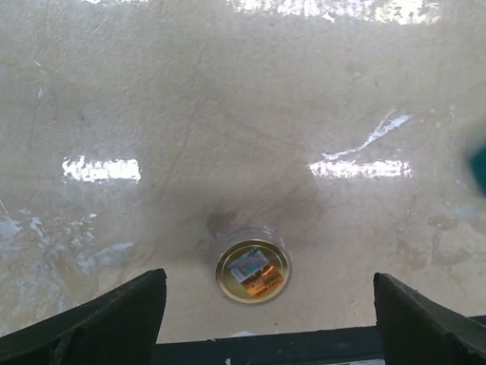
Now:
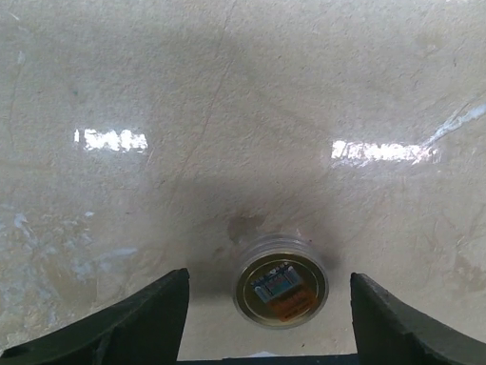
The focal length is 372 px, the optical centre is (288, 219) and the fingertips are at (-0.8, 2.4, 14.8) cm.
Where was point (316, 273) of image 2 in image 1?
[281, 256]
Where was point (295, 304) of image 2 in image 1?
[264, 283]
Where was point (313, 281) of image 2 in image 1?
[278, 263]
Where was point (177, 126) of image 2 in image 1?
[163, 141]
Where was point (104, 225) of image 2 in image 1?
[105, 224]
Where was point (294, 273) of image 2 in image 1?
[262, 256]
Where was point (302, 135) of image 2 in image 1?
[263, 145]
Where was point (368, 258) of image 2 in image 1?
[324, 244]
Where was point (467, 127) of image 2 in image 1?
[392, 134]
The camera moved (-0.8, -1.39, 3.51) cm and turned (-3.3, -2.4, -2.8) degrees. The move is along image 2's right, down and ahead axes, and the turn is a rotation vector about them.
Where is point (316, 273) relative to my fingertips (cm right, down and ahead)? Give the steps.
Same point in image 1: (281, 256)
Lens distortion: small
With the camera's turn undone = (281, 256) rotated by (3.3, 2.4, 2.8) degrees = (295, 234)
Disparity in y = 234 - 273 = -39 px
Pixels from centre = 234 - 219 = 15 px
Depth = (focal length * move down - pixels from centre * move ahead) / disparity = (372 * (-1.39) - 15 * 3.51) / (-39) = (-517.08 - 52.65) / (-39) = -569.73 / (-39) = 14.6 cm
Right of the camera = (x - centre x) * depth / focal length = (316 - 288) * 14.6 / 372 = 1.1 cm
Down from the camera = (y - centre y) * depth / focal length = (273 - 219) * 14.6 / 372 = 2.1 cm
From the fingertips = (right, down, depth) - fingertips = (1.1, 2.1, 14.6) - (-0.8, 2.4, 14.8) = (1.9, -0.3, -0.2) cm
Between the fingers? yes
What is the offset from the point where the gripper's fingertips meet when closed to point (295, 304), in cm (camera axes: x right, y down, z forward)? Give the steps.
Same point in image 1: (264, 283)
Lens distortion: small
With the camera's turn undone = (264, 283) rotated by (3.3, 2.4, 2.8) degrees = (277, 260)
Disparity in y = 260 - 304 = -44 px
Pixels from centre = 260 - 219 = 41 px
Depth = (focal length * move down - pixels from centre * move ahead) / disparity = (372 * (-1.39) - 41 * 3.51) / (-44) = (-517.08 - 143.91) / (-44) = -660.99 / (-44) = 15.0 cm
Right of the camera = (x - centre x) * depth / focal length = (295 - 288) * 15.0 / 372 = 0.3 cm
Down from the camera = (y - centre y) * depth / focal length = (304 - 219) * 15.0 / 372 = 3.4 cm
From the fingertips = (right, down, depth) - fingertips = (0.3, 3.4, 15.0) - (-0.8, 2.4, 14.8) = (1.1, 1.0, 0.2) cm
Between the fingers? yes
